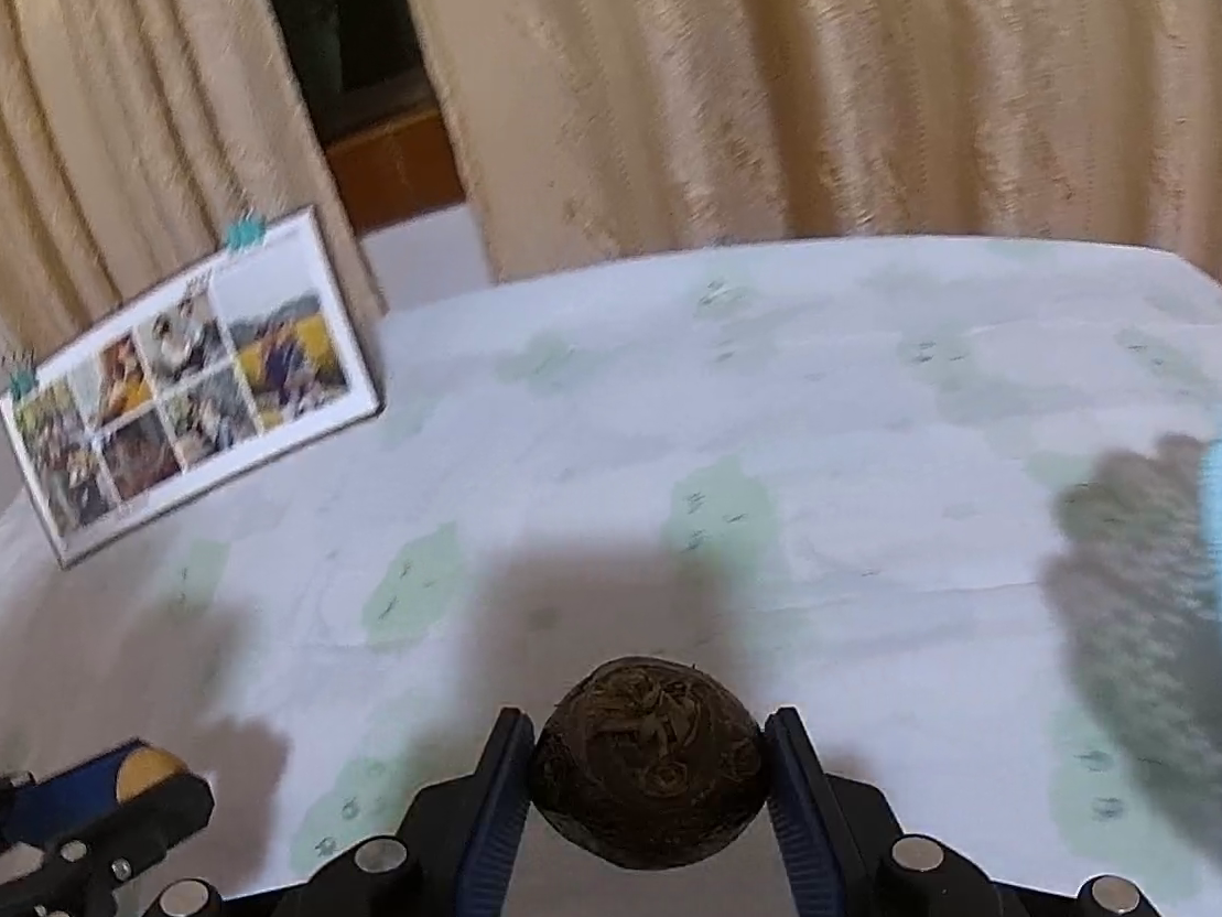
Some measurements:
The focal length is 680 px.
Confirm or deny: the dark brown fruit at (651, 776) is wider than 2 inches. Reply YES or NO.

NO.

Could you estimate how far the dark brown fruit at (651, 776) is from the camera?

About 10.3 centimetres.

